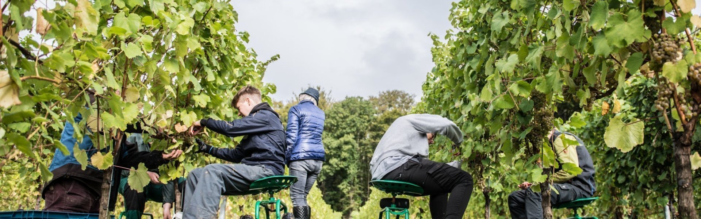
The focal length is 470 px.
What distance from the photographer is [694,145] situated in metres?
4.96

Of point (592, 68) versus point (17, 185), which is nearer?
point (592, 68)

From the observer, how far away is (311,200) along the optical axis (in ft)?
37.2

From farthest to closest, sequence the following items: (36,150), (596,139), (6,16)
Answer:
(596,139) > (36,150) > (6,16)

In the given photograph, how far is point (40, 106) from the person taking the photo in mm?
4344

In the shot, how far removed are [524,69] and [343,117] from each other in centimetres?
3401

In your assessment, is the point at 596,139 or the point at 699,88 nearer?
the point at 699,88

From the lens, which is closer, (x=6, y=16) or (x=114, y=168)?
(x=6, y=16)

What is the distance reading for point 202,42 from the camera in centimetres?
370

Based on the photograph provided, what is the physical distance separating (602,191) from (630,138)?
6190 mm

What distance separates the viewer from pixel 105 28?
2.08 m

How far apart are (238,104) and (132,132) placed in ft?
2.91

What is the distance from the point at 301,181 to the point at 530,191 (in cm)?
205

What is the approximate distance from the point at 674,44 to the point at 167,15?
2.42 m

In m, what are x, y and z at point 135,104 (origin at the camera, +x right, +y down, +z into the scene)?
(-1.06, -0.02, 2.31)

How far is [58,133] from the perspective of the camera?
6.14 m

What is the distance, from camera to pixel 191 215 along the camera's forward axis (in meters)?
3.12

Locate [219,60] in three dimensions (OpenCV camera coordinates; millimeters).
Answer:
(-1132, -425, 4066)

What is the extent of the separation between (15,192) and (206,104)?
7.68m

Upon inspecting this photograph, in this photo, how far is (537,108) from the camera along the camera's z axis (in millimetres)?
2869

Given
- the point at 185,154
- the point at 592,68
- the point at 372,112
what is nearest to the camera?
the point at 592,68

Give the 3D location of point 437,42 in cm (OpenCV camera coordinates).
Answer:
(124, -96, 670)

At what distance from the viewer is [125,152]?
3.60 meters
